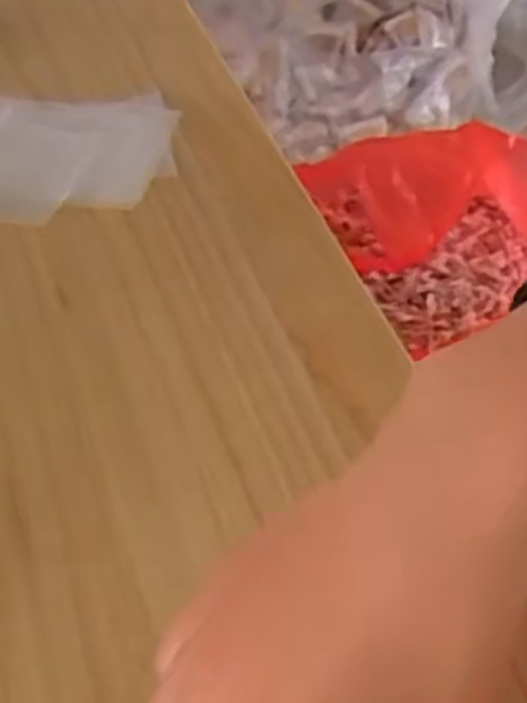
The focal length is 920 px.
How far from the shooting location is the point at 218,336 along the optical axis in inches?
15.16

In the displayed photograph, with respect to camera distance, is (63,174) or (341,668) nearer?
(341,668)

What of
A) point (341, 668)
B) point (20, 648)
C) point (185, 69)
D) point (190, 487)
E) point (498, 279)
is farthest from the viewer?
point (498, 279)

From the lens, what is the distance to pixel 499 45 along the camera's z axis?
129.8 centimetres

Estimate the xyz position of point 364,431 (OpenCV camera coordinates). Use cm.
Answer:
(3.9, 3.1, 34.9)

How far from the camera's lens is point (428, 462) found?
0.209m

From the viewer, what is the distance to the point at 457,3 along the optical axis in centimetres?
124.1

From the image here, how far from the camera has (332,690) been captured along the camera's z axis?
19.8 centimetres

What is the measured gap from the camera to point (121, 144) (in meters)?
0.458

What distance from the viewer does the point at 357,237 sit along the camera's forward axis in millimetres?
950

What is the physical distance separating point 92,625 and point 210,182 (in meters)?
0.228

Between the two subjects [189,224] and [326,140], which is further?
[326,140]

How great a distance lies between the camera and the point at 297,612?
20.9 cm

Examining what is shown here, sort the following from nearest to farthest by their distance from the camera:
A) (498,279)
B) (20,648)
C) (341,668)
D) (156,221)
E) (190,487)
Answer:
(341,668) → (20,648) → (190,487) → (156,221) → (498,279)

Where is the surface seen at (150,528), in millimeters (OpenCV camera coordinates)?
(-40, 63, 324)

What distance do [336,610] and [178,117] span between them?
1.056 feet

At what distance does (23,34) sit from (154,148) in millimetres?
137

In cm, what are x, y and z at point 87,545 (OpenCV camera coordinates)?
(-6.3, 6.9, 32.1)

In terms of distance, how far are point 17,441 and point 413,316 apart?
0.587 metres

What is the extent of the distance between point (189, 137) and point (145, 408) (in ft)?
0.530

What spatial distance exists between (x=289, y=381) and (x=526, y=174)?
0.598 meters

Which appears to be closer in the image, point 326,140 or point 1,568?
point 1,568

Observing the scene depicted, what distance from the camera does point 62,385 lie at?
36.8 centimetres
